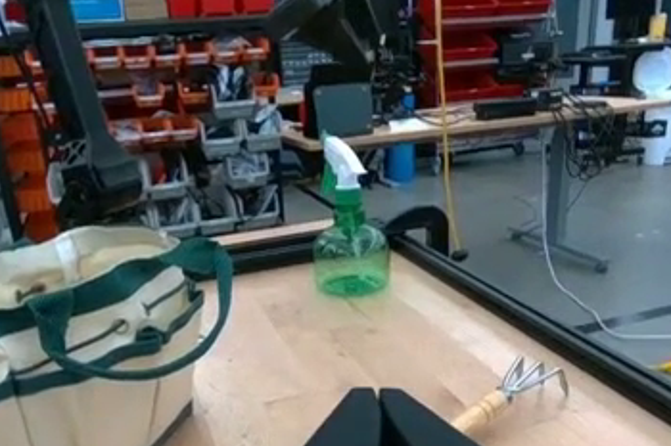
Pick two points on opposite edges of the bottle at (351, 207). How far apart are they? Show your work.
Actual size ≈ 15.9 cm
Edge pixels: (351, 150), (351, 295)
Size in pixels = 295 - 150 = 145 px
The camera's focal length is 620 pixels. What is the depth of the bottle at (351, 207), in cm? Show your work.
Distance from the camera = focal length · actual size / size in pixels = 620 · 15.9 / 145 = 68.0 cm
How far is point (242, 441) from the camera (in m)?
0.45
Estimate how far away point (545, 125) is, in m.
2.65
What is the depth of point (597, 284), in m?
2.85
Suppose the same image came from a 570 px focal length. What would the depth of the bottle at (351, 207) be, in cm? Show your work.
Distance from the camera = focal length · actual size / size in pixels = 570 · 15.9 / 145 = 62.5 cm
